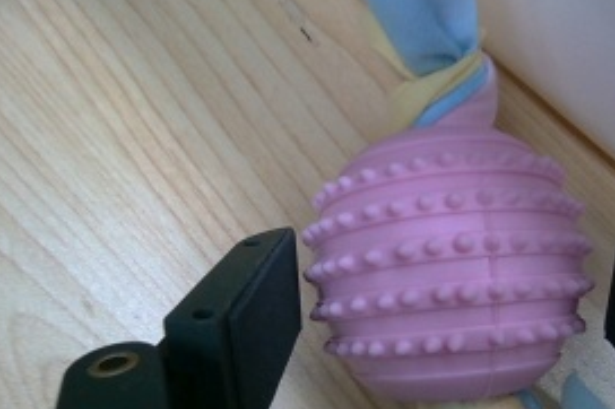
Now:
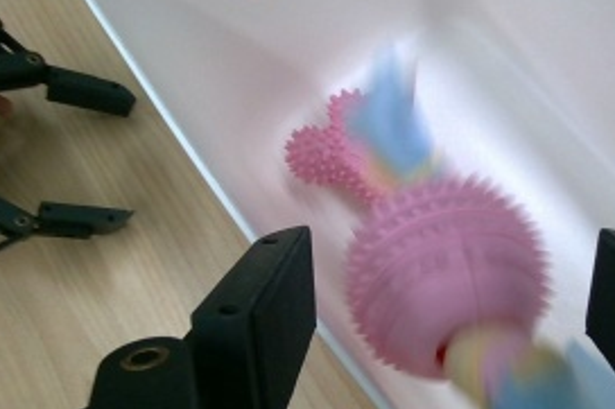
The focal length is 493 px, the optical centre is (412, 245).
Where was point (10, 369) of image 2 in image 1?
out of view
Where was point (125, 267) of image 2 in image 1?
[8, 21]
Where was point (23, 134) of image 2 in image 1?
out of view
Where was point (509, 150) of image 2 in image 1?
out of view
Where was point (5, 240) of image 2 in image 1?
out of view
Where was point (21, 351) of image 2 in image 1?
out of view
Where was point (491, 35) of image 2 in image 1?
out of view
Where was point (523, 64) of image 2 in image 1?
out of view
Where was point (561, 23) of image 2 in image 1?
out of view
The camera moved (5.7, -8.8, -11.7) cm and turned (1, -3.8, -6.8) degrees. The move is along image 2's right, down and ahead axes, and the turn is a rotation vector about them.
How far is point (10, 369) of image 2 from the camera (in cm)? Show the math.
Same point in image 1: out of view, so can't triangulate
Depth ≈ 25.5 cm
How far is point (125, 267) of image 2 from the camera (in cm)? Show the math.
Same point in image 1: (8, 21)
Lens distortion: small
Corrected for the turn = (8, 21) rotated by (-1, 3.8, 6.8) degrees = (89, 0)
Disparity in y = 0 - 267 = -267 px
Pixels from centre = 0 - 245 = -245 px
Depth = (focal length * move down - pixels from centre * move ahead) / disparity = (493 * (-8.8) - (-245) * (-11.7)) / (-267) = (-4338.4 - 2866.5) / (-267) = -7204.9 / (-267) = 27.0 cm
